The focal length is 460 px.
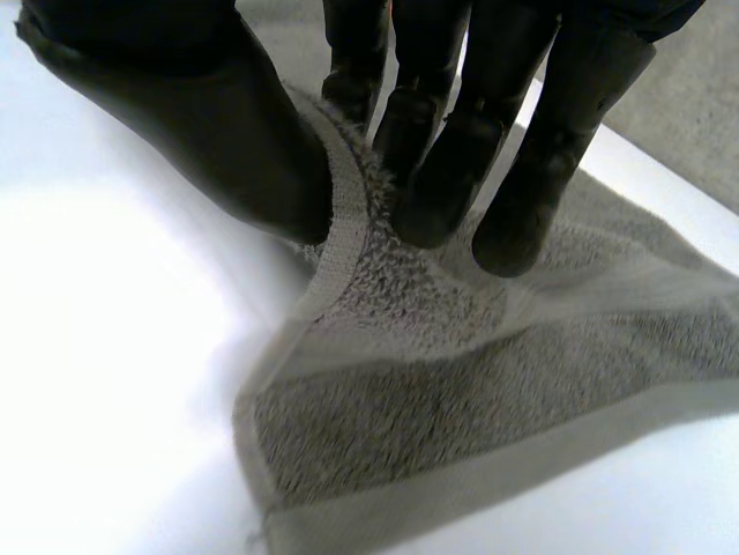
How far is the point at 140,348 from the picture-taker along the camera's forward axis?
168mm

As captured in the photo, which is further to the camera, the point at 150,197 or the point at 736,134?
the point at 736,134

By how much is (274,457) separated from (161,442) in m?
0.04

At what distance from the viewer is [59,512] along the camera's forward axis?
13.0cm

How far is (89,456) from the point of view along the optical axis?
5.57 inches

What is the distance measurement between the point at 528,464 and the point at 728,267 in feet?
1.12

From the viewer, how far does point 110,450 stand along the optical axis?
144 millimetres

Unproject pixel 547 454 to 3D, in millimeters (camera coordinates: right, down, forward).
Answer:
(75, 74, 185)

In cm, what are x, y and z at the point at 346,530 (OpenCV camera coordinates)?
(-0.6, 8.4, 14.7)

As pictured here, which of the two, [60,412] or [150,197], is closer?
[60,412]

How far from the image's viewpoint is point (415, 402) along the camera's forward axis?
184 mm

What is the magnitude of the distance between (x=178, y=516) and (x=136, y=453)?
0.02 metres

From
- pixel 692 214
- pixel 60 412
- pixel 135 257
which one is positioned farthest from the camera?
pixel 692 214

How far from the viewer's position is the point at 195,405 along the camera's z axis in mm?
160

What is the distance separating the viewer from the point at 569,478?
182 mm

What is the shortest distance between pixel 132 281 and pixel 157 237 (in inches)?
1.01

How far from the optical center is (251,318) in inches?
7.37

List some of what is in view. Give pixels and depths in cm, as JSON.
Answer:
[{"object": "cloth", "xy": [463, 405], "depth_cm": 19.0}]
